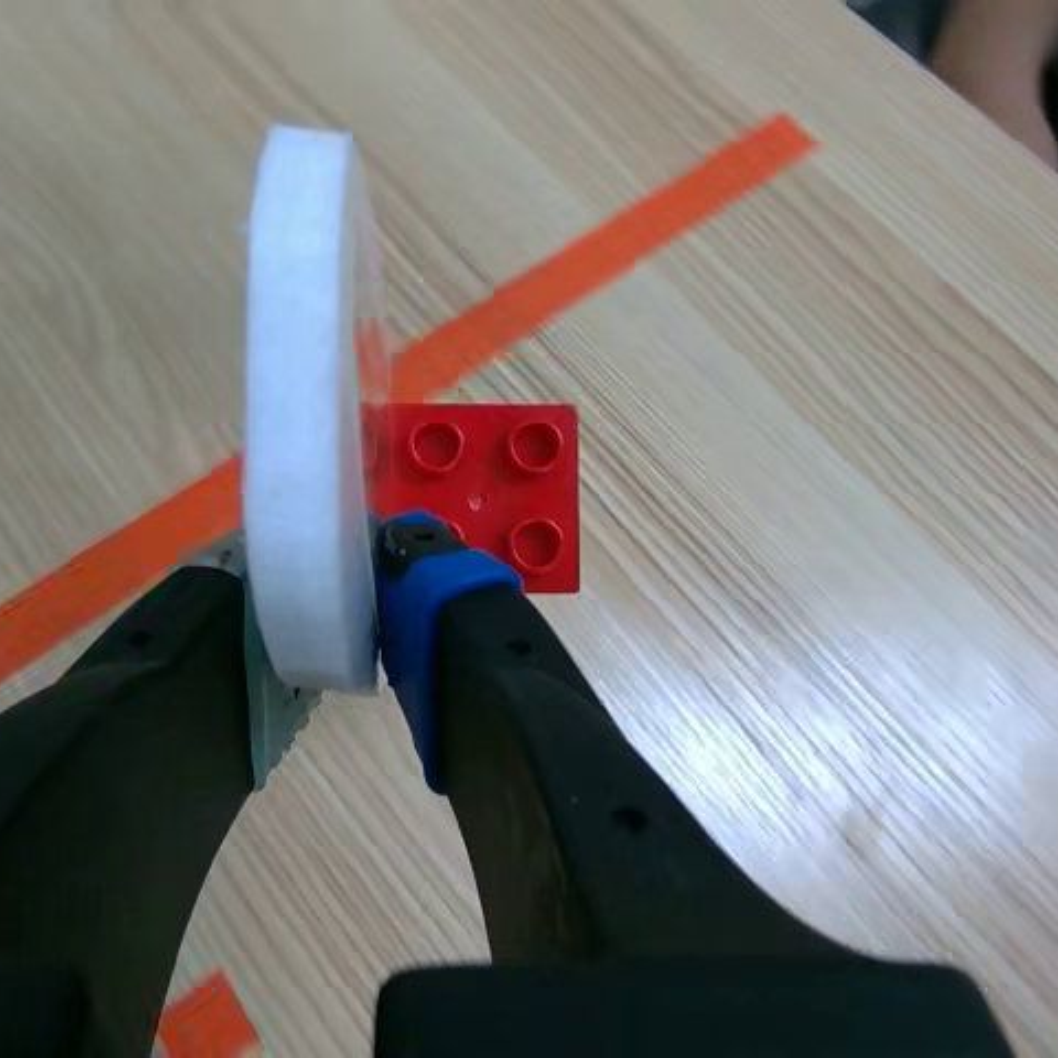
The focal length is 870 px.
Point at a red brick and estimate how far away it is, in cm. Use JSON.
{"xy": [492, 497], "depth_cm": 15.1}
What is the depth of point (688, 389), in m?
0.278
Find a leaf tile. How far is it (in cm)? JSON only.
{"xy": [309, 497], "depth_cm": 8.9}
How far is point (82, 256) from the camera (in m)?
0.288
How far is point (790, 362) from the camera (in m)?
0.283
